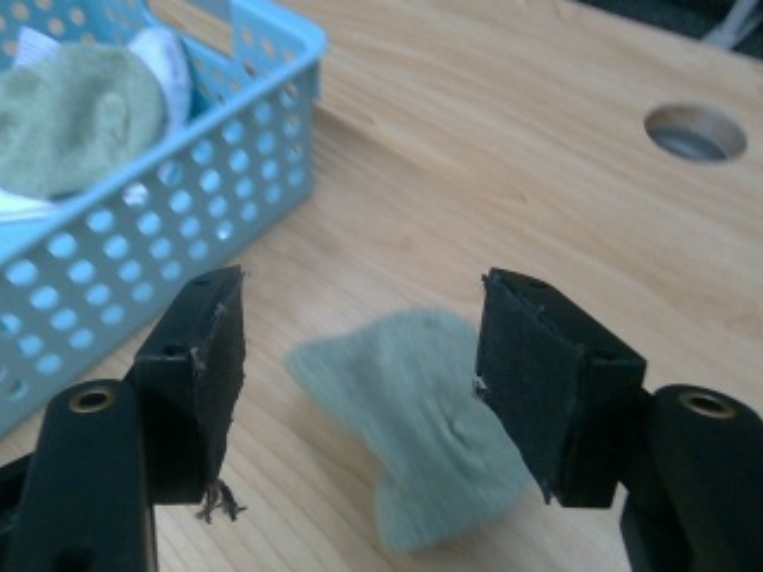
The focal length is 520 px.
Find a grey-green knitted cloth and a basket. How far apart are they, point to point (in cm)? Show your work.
Grey-green knitted cloth: pixel (387, 375), depth ≈ 18.9 cm
Basket: pixel (65, 280), depth ≈ 18.1 cm
Difference in the image plane ≈ 11.9 cm
Depth difference = 18.9 - 18.1 = 0.8 cm
Total distance = √(difference in the image plane² + depth difference²) = √(11.9² + 0.8²) = 11.9 cm
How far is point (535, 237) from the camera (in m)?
0.247
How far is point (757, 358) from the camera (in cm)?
20.6
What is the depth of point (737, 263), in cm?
23.1
